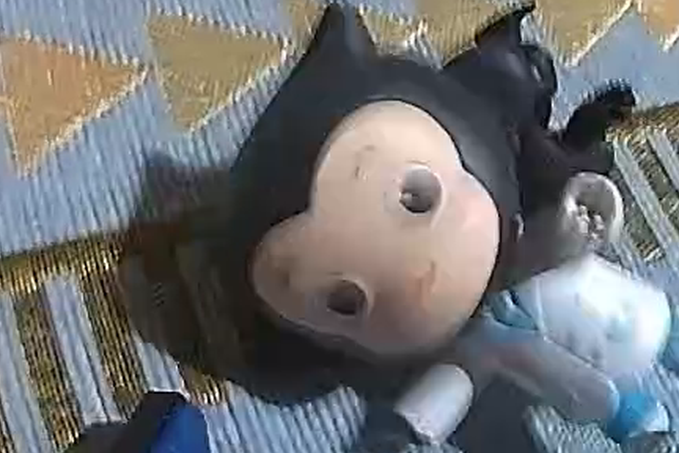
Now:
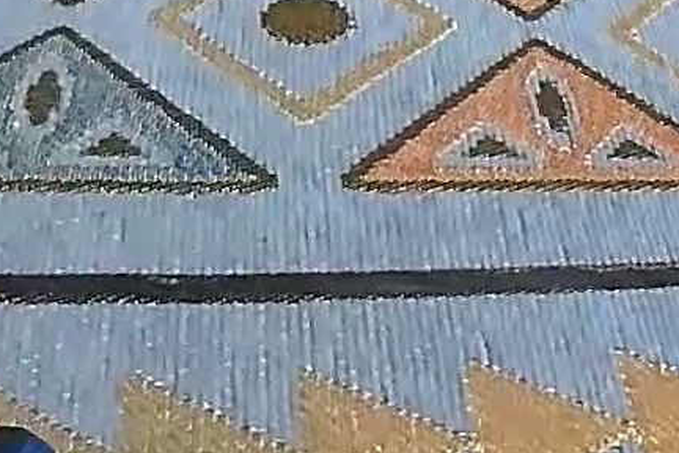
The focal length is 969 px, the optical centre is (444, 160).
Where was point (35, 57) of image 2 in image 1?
out of view
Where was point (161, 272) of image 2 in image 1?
out of view
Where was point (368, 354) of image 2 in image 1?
out of view
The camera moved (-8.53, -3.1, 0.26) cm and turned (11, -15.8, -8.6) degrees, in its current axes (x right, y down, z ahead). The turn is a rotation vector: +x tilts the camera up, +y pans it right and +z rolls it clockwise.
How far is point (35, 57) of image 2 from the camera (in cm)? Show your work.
Same point in image 1: out of view, so can't triangulate
Depth by eye: about 17.3 cm
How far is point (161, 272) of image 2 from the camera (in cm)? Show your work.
Same point in image 1: out of view, so can't triangulate
Depth by eye: about 14.9 cm
